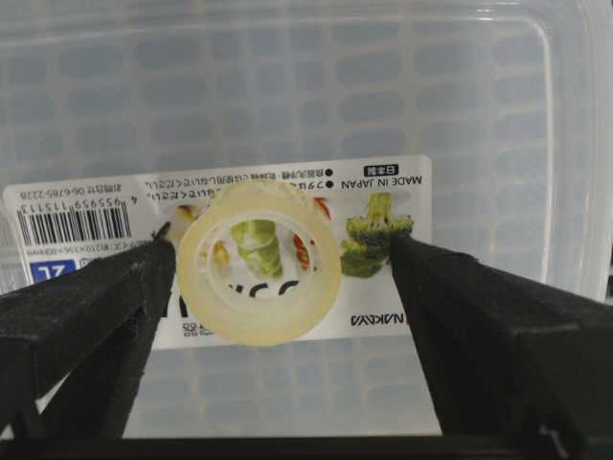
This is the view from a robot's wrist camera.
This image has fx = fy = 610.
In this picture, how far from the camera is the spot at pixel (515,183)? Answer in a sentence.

It's roughly 16.2 centimeters from the lens.

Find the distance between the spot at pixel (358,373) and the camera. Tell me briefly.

18.2 centimeters, roughly.

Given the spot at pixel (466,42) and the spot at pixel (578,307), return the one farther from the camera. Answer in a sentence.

The spot at pixel (466,42) sits farther back.

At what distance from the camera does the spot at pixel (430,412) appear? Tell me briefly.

18.6 centimeters, roughly.

